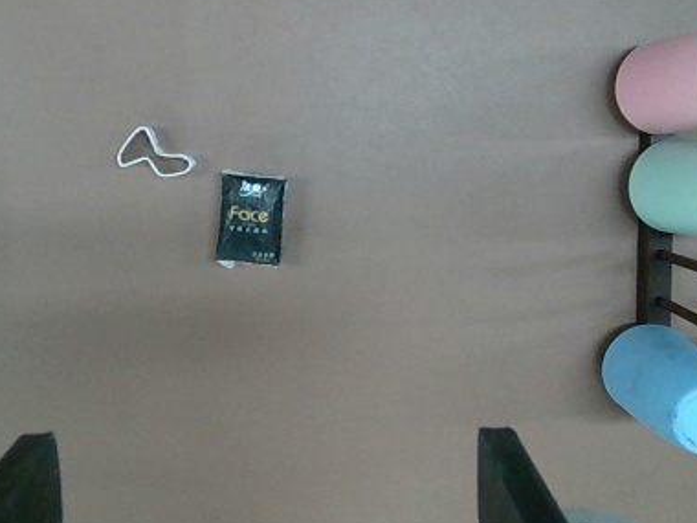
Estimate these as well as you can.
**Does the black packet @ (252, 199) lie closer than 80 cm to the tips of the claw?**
Yes

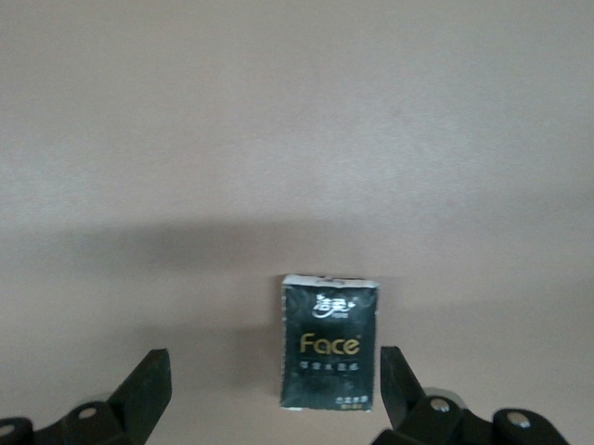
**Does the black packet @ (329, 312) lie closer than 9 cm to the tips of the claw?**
Yes

